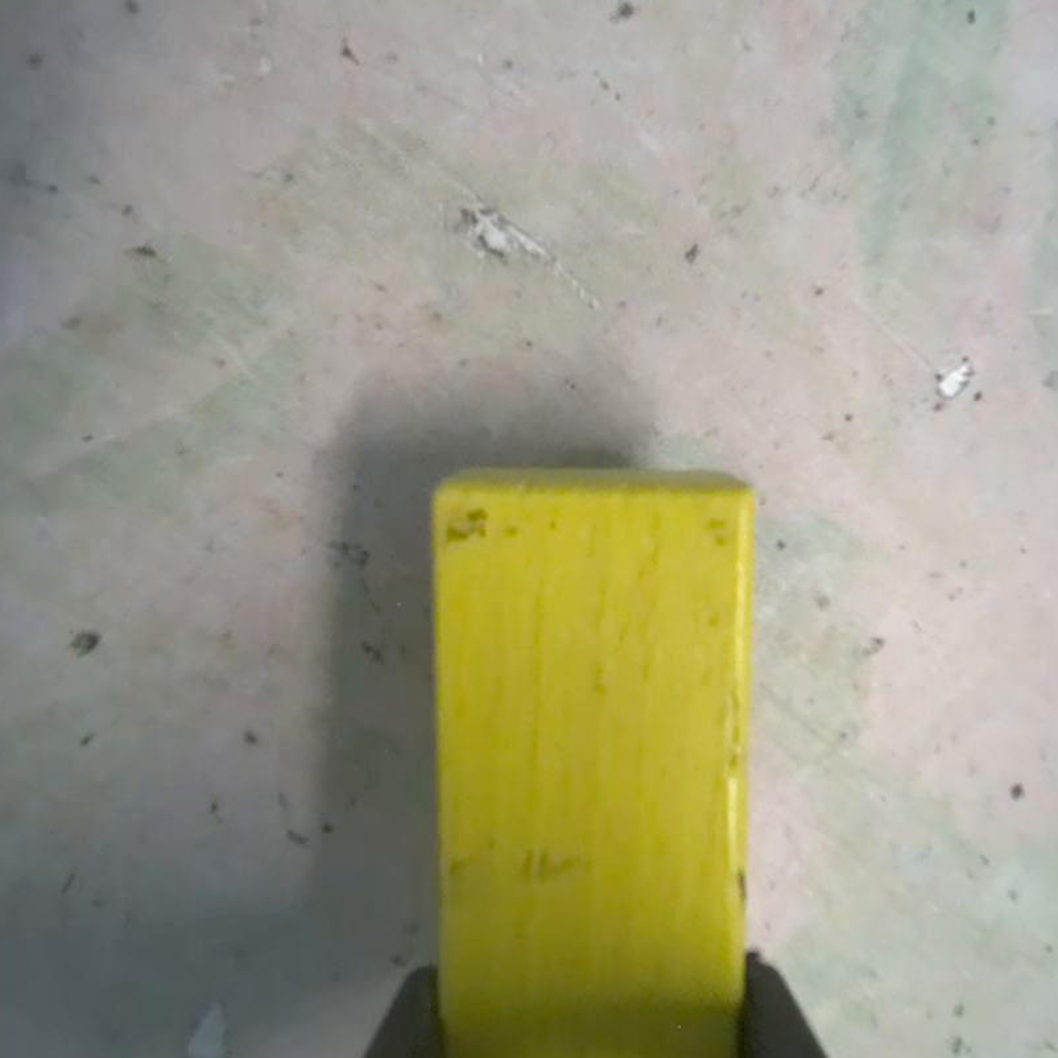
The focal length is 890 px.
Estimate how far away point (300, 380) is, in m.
0.092
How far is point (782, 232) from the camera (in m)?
0.100
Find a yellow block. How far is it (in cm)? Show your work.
Pixel: (631, 1034)
Opposite edges: (441, 842), (743, 842)
Span in pixels = 743 - 441 = 302 px
Real span: about 2.5 cm
Distance from the camera = focal length * real span / span in pixels = 890 * 2.5 / 302 = 7.4 cm
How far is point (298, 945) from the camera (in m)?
0.098
